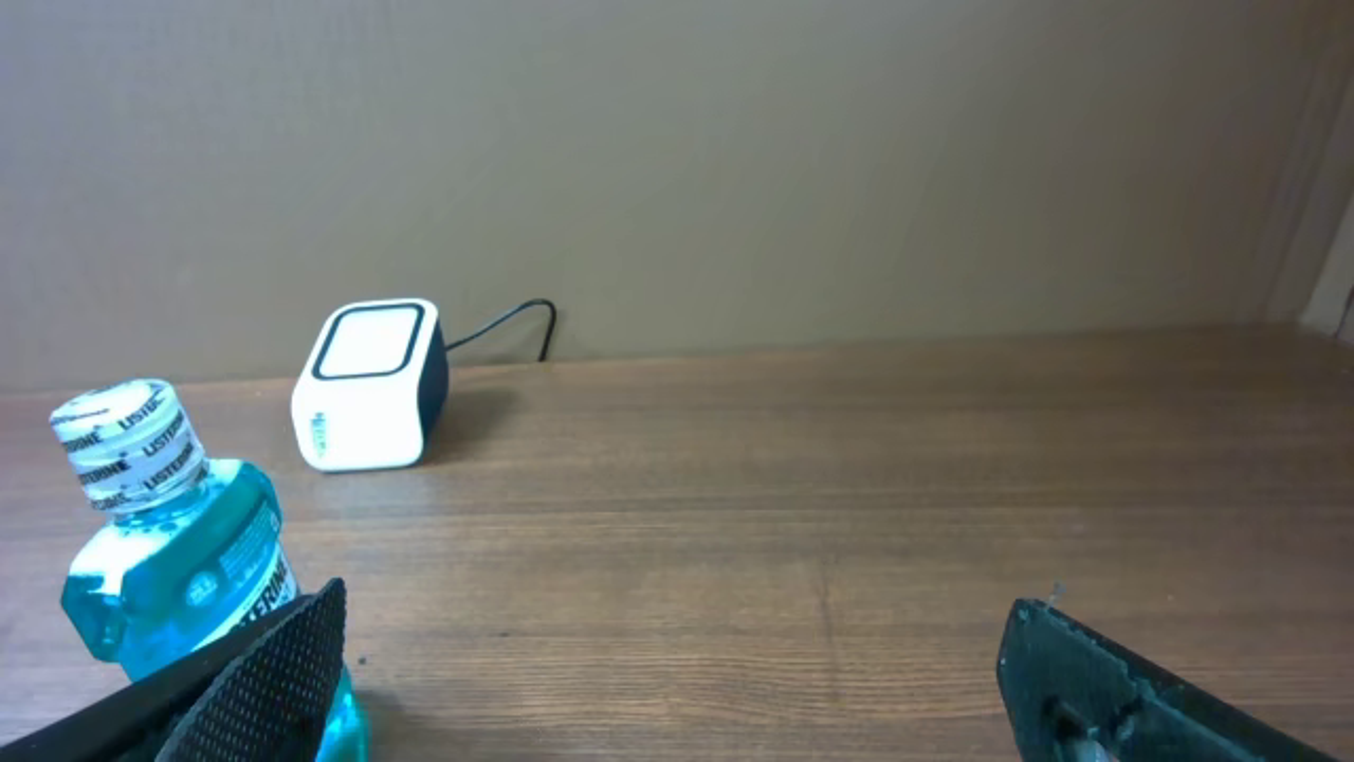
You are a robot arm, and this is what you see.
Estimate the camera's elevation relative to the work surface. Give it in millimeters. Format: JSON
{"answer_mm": 257}
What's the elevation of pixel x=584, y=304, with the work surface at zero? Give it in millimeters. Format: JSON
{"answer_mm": 51}
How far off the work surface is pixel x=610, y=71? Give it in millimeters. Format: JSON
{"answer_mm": 242}
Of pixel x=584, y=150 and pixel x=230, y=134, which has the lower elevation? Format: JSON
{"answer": "pixel x=584, y=150"}
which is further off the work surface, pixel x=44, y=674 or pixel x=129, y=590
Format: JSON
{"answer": "pixel x=129, y=590"}
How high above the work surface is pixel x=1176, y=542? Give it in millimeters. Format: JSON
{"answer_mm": 0}
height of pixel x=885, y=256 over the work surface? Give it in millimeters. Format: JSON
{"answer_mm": 80}
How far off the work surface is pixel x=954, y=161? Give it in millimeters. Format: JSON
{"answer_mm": 157}
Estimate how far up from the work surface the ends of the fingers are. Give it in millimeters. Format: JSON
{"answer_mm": 184}
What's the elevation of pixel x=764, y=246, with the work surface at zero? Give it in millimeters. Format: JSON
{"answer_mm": 95}
